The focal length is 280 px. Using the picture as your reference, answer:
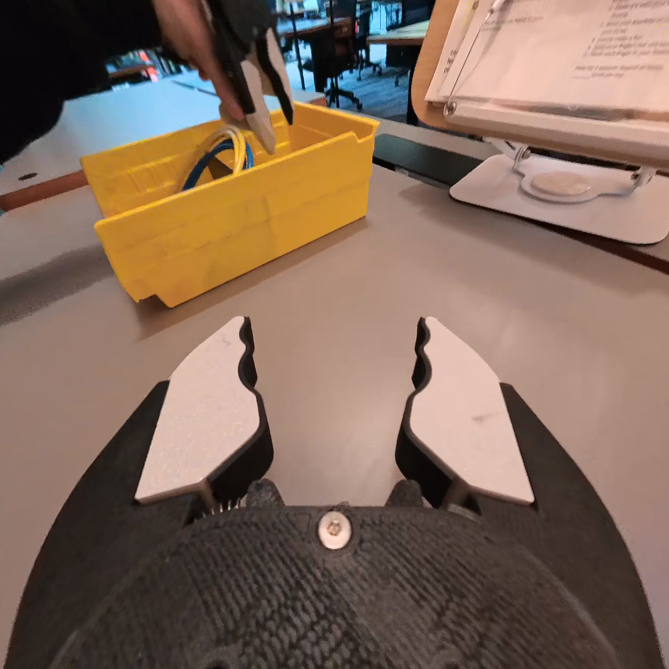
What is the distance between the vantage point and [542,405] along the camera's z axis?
0.190 m

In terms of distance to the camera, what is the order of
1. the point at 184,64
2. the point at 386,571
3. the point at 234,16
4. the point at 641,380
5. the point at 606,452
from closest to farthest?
the point at 386,571, the point at 606,452, the point at 641,380, the point at 234,16, the point at 184,64

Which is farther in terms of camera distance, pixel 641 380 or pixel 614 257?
pixel 614 257

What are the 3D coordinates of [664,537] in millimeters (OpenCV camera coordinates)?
(166, 102, 141)

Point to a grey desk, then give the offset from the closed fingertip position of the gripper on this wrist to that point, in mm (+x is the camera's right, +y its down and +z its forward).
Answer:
(380, 275), offset (48, -54, 150)

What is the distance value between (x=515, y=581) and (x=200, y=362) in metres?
0.095

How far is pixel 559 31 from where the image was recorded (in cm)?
22.9

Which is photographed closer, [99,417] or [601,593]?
[601,593]

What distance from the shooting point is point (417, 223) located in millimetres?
349

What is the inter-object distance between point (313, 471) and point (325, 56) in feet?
12.600

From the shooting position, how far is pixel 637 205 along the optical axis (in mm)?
316

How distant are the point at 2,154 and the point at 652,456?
568 mm

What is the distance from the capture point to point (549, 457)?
0.218ft

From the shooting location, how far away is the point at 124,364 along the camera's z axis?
25.3 centimetres

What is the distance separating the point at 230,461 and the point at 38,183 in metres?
0.784

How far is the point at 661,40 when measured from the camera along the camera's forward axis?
0.195m

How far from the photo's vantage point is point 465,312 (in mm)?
250

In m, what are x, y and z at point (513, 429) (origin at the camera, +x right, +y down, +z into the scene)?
(0.046, 0.025, 0.073)
